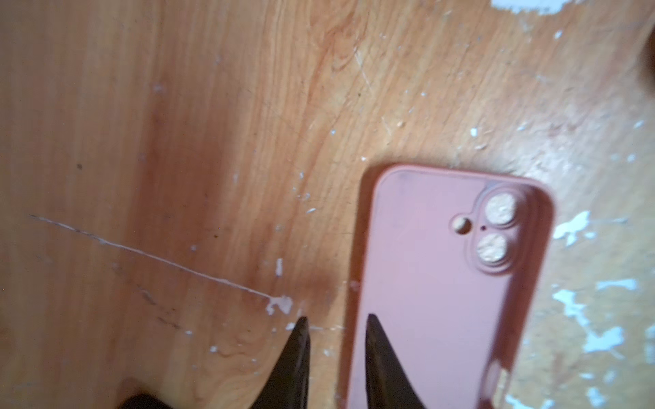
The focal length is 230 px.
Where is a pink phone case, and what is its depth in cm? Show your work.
Pixel: (449, 304)
Opposite edges: (361, 283), (528, 305)
Span in the image = sqrt((528 - 361)**2 + (305 - 283)**2) = 168 px
Physical span ~ 8.1 cm
Distance = focal length * physical span / span in the image = 230 * 8.1 / 168 = 11.1 cm
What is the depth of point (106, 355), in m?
0.160
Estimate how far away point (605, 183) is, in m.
0.098
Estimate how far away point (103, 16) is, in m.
0.120
